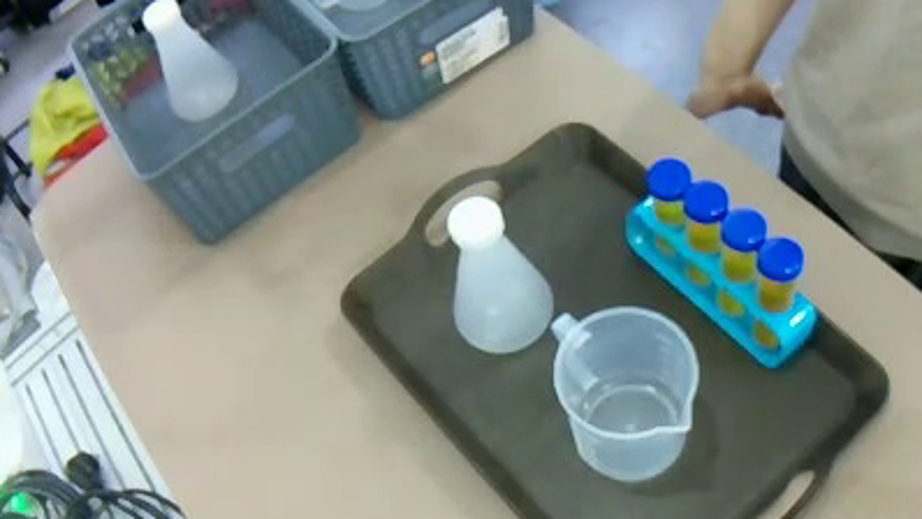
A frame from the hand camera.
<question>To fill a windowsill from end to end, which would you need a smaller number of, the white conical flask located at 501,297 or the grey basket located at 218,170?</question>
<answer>The grey basket</answer>
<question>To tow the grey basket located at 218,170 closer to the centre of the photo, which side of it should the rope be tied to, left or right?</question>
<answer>Right</answer>
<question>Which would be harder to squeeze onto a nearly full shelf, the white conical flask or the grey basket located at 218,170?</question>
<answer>The grey basket</answer>
